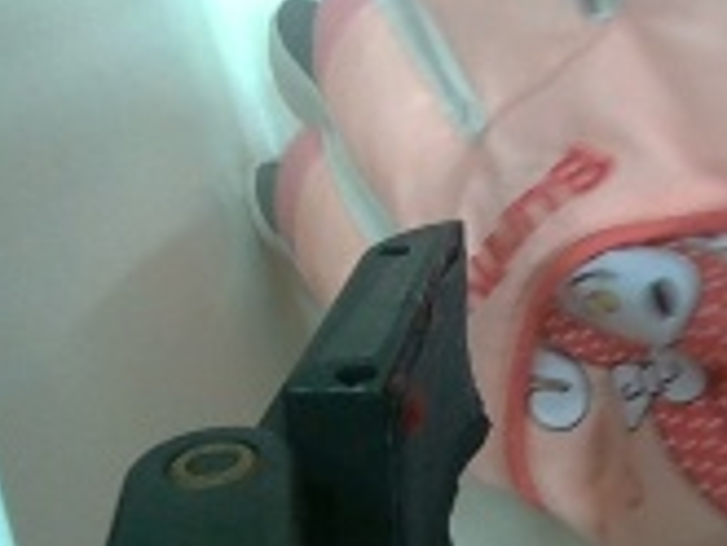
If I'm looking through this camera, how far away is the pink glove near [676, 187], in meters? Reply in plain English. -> From where the picture was taken, the pink glove near [676, 187] is about 0.100 m away.
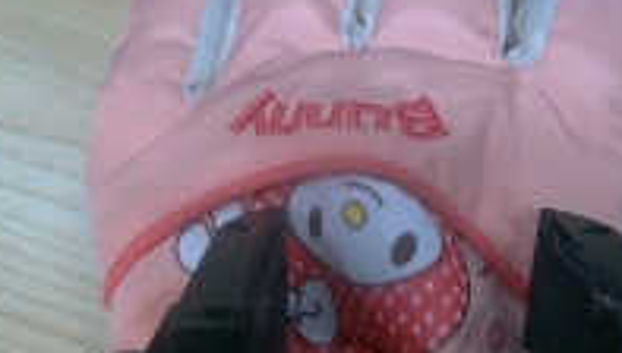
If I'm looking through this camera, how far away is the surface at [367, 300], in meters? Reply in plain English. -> From where the picture was taken, the surface at [367, 300] is about 0.098 m away.
